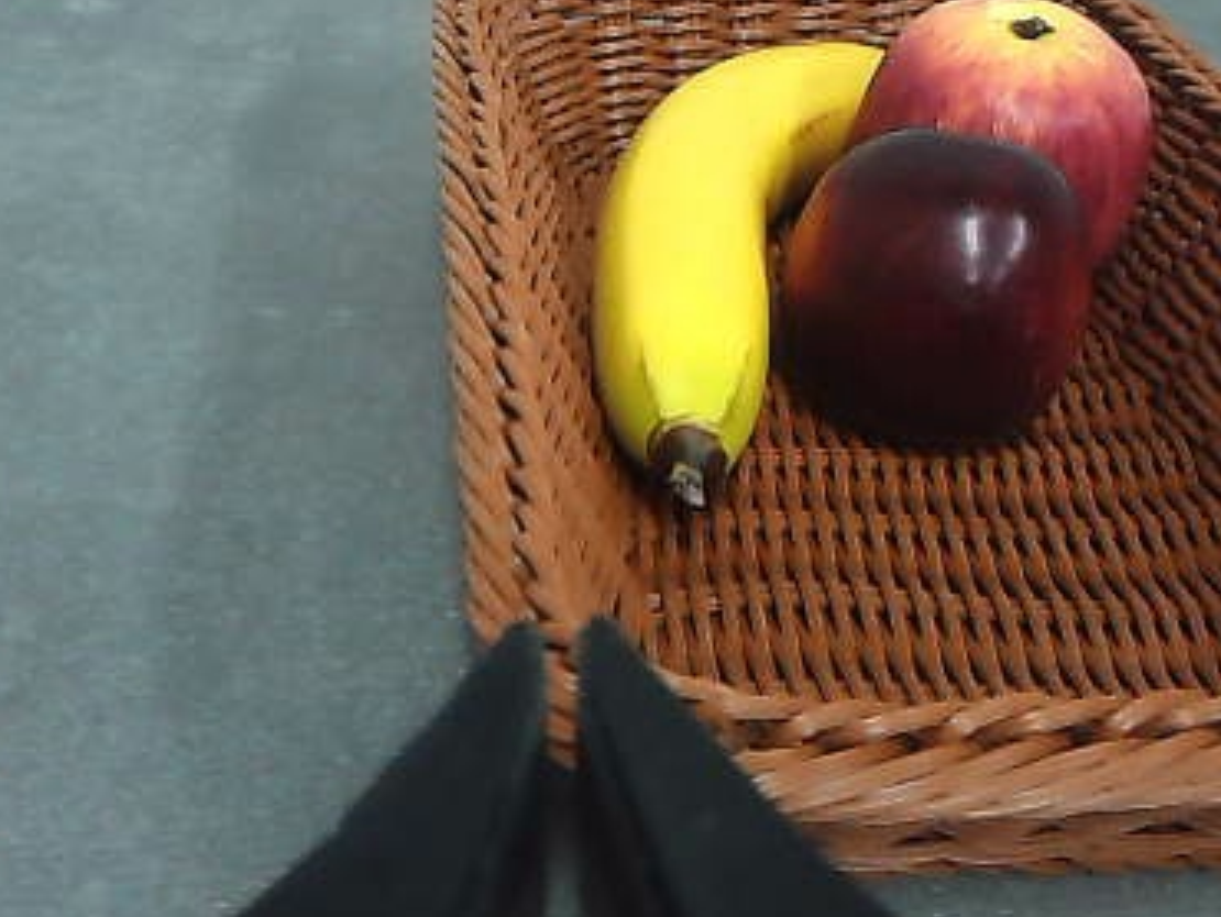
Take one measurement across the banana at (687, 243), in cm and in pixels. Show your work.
Actual size ~ 3.9 cm
Endpoints: (601, 214), (766, 271)
Size in the image = sqrt((766 - 601)**2 + (271 - 214)**2) = 175 px
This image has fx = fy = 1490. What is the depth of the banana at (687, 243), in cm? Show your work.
Distance from the camera = focal length * actual size / size in the image = 1490 * 3.9 / 175 = 33.2 cm
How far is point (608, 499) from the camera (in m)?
0.281
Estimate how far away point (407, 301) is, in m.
0.383
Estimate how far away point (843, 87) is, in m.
0.386
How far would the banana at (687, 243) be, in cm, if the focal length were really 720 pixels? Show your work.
Distance from the camera = focal length * actual size / size in the image = 720 * 3.9 / 175 = 16.0 cm
